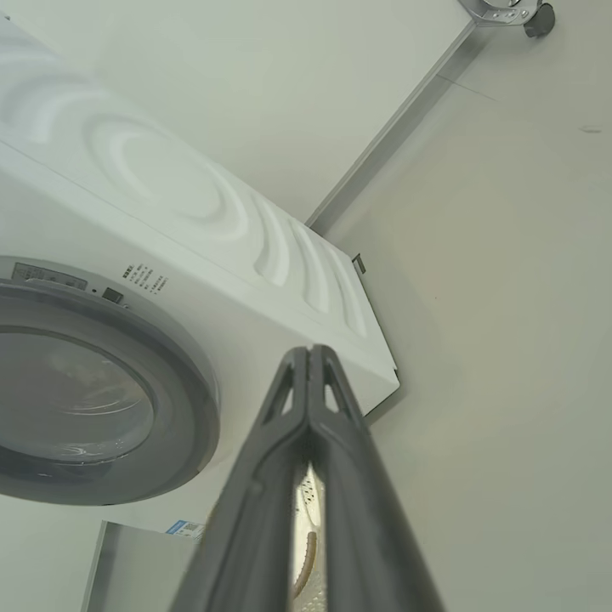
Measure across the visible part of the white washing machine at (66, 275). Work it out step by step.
True size ≈ 65.1 cm
Endpoints: (13, 494), (111, 94)
Size in pixels = √((111 - 13)² + (494 - 94)²) = 412 px
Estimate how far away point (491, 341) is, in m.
0.61
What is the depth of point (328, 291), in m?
0.73
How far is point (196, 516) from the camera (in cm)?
82.0
